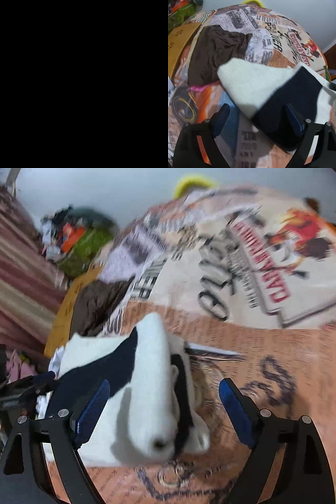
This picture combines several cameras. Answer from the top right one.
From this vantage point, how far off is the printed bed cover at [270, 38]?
The printed bed cover at [270, 38] appears at a camera distance of 26.4 centimetres.
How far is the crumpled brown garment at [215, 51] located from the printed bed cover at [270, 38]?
The crumpled brown garment at [215, 51] and the printed bed cover at [270, 38] sit about 20.3 centimetres from each other.
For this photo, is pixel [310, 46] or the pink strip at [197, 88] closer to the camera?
Of the pink strip at [197, 88] and pixel [310, 46], the one nearer the lens is the pink strip at [197, 88].
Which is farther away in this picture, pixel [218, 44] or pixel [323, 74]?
Of pixel [218, 44] and pixel [323, 74], the more distant from the viewpoint is pixel [323, 74].
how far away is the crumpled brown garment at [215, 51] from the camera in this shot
The z-distance from the camera to the crumpled brown garment at [215, 51] is 22.1 centimetres.
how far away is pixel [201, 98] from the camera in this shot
Relative to the camera, pixel [201, 98] sits at a depth of 20.1 centimetres.
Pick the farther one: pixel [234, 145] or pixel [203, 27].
Comparing pixel [234, 145] with pixel [203, 27], the object at greater depth is pixel [203, 27].
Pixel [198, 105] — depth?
Looking through the camera, pixel [198, 105] is about 20.2 centimetres away.
